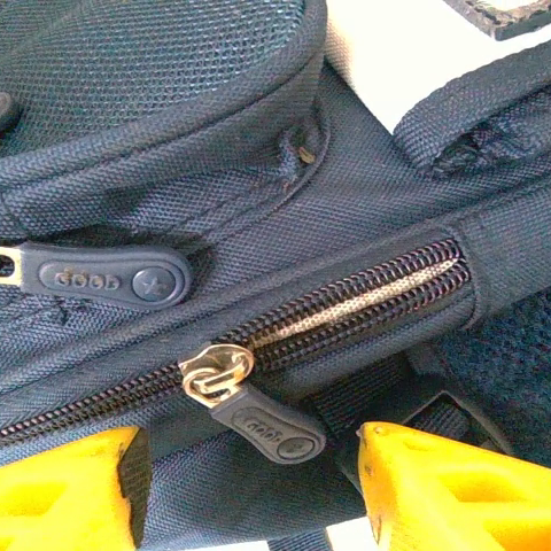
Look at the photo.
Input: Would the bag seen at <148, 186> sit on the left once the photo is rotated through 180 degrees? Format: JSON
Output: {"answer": "no"}
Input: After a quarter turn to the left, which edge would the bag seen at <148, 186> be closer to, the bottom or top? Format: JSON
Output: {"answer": "bottom"}
